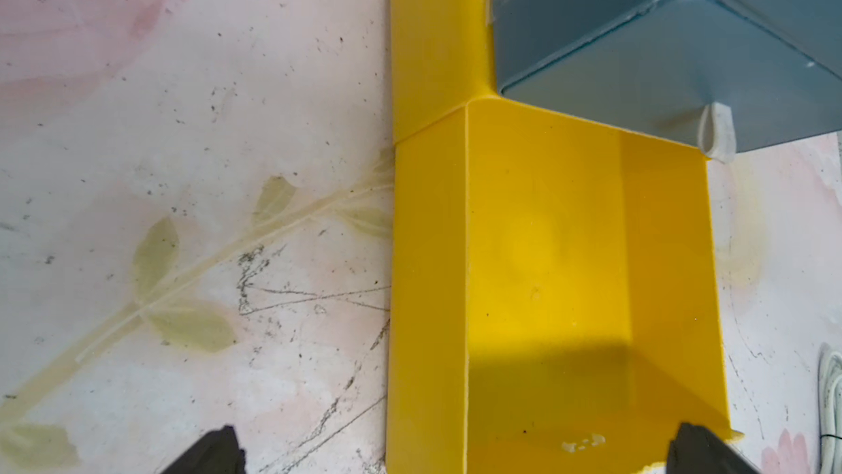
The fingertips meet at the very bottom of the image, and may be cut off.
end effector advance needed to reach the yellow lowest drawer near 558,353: 5.4 inches.
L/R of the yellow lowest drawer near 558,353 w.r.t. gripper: Right.
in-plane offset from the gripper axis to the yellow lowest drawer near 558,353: 2.3 inches to the right, 4.2 inches down.
